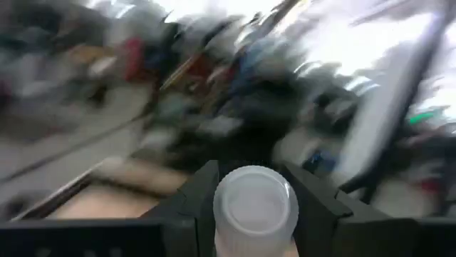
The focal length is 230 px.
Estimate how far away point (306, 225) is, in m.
0.078
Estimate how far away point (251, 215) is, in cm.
8.0
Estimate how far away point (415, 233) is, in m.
0.037
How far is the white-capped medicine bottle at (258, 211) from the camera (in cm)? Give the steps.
Actual span ~ 3.0 cm
Edges: (214, 211), (298, 211)
Span in the image = 298 - 214 = 84 px
Depth = focal length * actual span / span in the image = 230 * 3.0 / 84 = 8.2 cm
